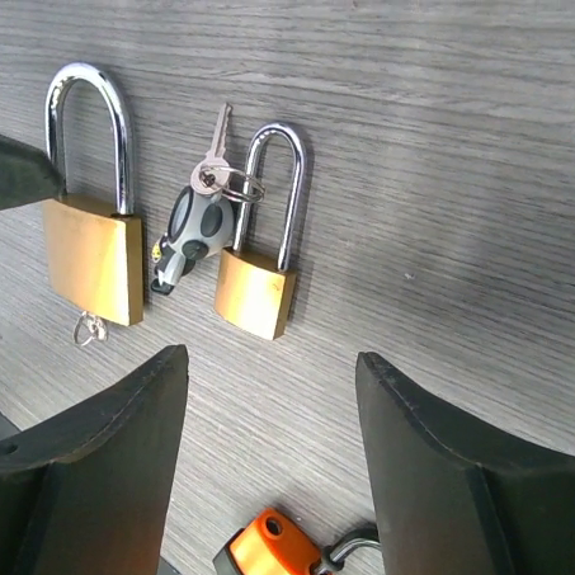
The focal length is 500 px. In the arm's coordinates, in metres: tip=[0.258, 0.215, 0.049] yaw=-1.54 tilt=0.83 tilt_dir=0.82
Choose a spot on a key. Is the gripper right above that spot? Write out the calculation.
Key: at (210, 180)
Spot straight below the gripper: (333, 329)
Offset right in the image: about -0.038 m
Offset up in the image: about 0.050 m
Image right, in the arm's axes = (cos(yaw), sin(yaw)) = (cos(-1.54), sin(-1.54)) = (0.031, -1.000)
Image up, in the arm's axes = (-sin(yaw), cos(yaw)) = (1.000, 0.031)
Move = offset right * image right + offset up * image up = -0.038 * (0.031, -1.000) + 0.050 * (1.000, 0.031) = (0.049, 0.040) m
Goal = tip + move = (0.258, 0.215) + (0.049, 0.040) = (0.307, 0.255) m
Distance to move = sqrt(0.049^2 + 0.040^2) = 0.063 m
Lined up (within 0.02 m)? 0.063 >= 0.02, so no
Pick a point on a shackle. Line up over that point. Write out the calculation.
Shackle: at (75, 72)
Spot straight below the gripper: (333, 329)
Offset right in the image: about -0.120 m
Offset up in the image: about 0.090 m
Image right, in the arm's axes = (cos(yaw), sin(yaw)) = (cos(-1.54), sin(-1.54)) = (0.031, -1.000)
Image up, in the arm's axes = (-sin(yaw), cos(yaw)) = (1.000, 0.031)
Move = offset right * image right + offset up * image up = -0.120 * (0.031, -1.000) + 0.090 * (1.000, 0.031) = (0.086, 0.123) m
Goal = tip + move = (0.258, 0.215) + (0.086, 0.123) = (0.344, 0.338) m
Distance to move = sqrt(0.086^2 + 0.123^2) = 0.150 m
Lined up to begin with (within 0.02 m)? 0.150 >= 0.02, so no
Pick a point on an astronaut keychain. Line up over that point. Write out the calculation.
Astronaut keychain: at (202, 218)
Spot straight below the gripper: (333, 329)
Offset right in the image: about -0.039 m
Offset up in the image: about 0.037 m
Image right, in the arm's axes = (cos(yaw), sin(yaw)) = (cos(-1.54), sin(-1.54)) = (0.031, -1.000)
Image up, in the arm's axes = (-sin(yaw), cos(yaw)) = (1.000, 0.031)
Move = offset right * image right + offset up * image up = -0.039 * (0.031, -1.000) + 0.037 * (1.000, 0.031) = (0.036, 0.040) m
Goal = tip + move = (0.258, 0.215) + (0.036, 0.040) = (0.294, 0.255) m
Distance to move = sqrt(0.036^2 + 0.040^2) = 0.054 m
Lined up to begin with (within 0.02 m)? 0.054 >= 0.02, so no
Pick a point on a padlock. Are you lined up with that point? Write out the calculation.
Padlock: at (94, 246)
Spot straight below the gripper: (333, 329)
Offset right in the image: about -0.113 m
Offset up in the image: about 0.017 m
Image right, in the arm's axes = (cos(yaw), sin(yaw)) = (cos(-1.54), sin(-1.54)) = (0.031, -1.000)
Image up, in the arm's axes = (-sin(yaw), cos(yaw)) = (1.000, 0.031)
Move = offset right * image right + offset up * image up = -0.113 * (0.031, -1.000) + 0.017 * (1.000, 0.031) = (0.013, 0.114) m
Goal = tip + move = (0.258, 0.215) + (0.013, 0.114) = (0.271, 0.329) m
Distance to move = sqrt(0.013^2 + 0.114^2) = 0.115 m
Lined up (within 0.02 m)? 0.115 >= 0.02, so no
